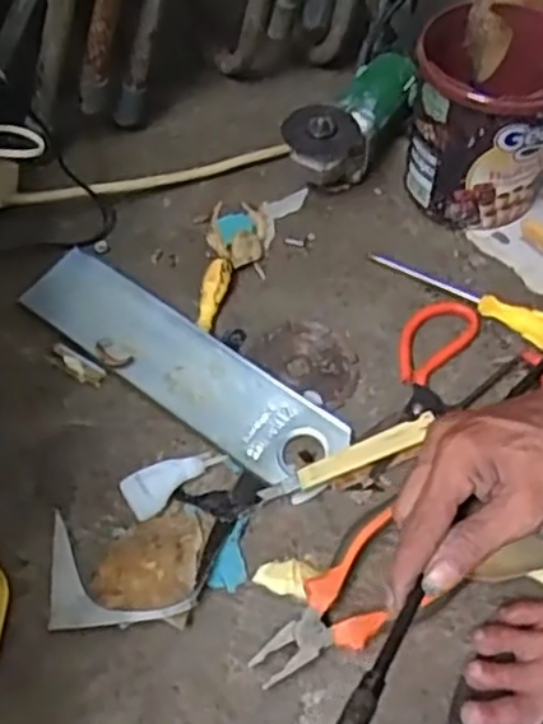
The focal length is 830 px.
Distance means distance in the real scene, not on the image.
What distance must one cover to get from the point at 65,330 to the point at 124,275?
7.4cm

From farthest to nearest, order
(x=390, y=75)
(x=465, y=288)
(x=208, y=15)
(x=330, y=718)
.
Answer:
1. (x=208, y=15)
2. (x=390, y=75)
3. (x=465, y=288)
4. (x=330, y=718)

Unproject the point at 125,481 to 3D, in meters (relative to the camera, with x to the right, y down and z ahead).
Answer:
(-0.108, 0.088, 0.619)

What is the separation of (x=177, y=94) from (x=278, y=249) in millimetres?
240

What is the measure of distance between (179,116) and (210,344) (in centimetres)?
31.0

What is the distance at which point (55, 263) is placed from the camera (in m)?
0.741

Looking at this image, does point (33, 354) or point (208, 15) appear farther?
point (208, 15)

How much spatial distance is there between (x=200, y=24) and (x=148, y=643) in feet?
2.520

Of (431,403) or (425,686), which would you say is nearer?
(425,686)

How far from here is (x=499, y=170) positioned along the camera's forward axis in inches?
28.72

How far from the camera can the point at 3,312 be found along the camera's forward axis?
706 mm

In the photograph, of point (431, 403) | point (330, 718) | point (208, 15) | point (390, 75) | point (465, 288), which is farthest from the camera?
point (208, 15)

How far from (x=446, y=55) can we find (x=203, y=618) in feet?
1.855

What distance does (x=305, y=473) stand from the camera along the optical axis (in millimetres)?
627

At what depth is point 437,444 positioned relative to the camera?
46.5 cm

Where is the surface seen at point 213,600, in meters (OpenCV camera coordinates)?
(-0.040, 0.165, 0.583)

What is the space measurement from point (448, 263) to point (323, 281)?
12.4cm

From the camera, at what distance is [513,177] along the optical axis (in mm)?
740

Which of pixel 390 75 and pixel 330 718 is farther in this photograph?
pixel 390 75

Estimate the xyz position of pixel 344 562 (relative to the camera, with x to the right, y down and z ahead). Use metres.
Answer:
(0.050, 0.138, 0.578)

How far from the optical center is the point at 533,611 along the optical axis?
56.9cm

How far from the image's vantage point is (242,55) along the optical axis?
87.6 centimetres

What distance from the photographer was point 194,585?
583mm
